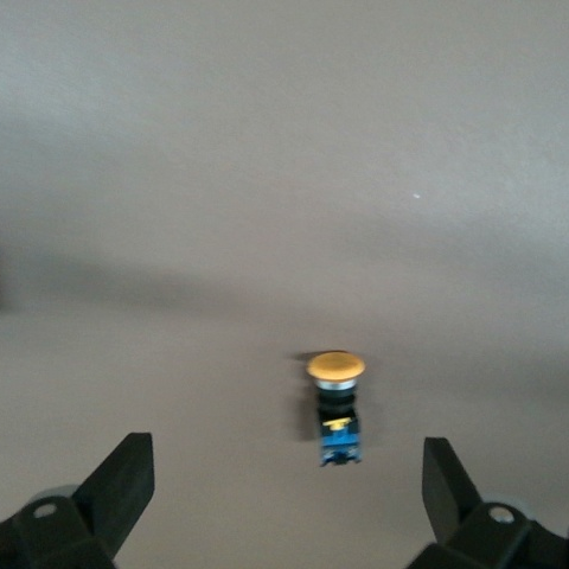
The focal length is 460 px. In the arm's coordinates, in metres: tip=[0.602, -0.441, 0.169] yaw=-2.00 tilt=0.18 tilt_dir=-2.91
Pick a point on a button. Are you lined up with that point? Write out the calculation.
Button: at (337, 407)
Going straight down, the gripper lands at: (276, 321)
Offset right in the image ~ 0.039 m
Offset up in the image ~ -0.057 m
Image right, in the arm's axes = (cos(yaw), sin(yaw)) = (cos(-2.00), sin(-2.00)) = (-0.416, -0.909)
Image up, in the arm's axes = (-sin(yaw), cos(yaw)) = (0.909, -0.416)
Move = offset right * image right + offset up * image up = 0.039 * (-0.416, -0.909) + (-0.057) * (0.909, -0.416) = (-0.068, -0.012) m
New position = tip + move = (0.602, -0.441) + (-0.068, -0.012) = (0.534, -0.453) m
Distance to move = sqrt((-0.068)**2 + (-0.012)**2) = 0.069 m
Lined up (within 0.02 m)? 0.069 >= 0.02, so no
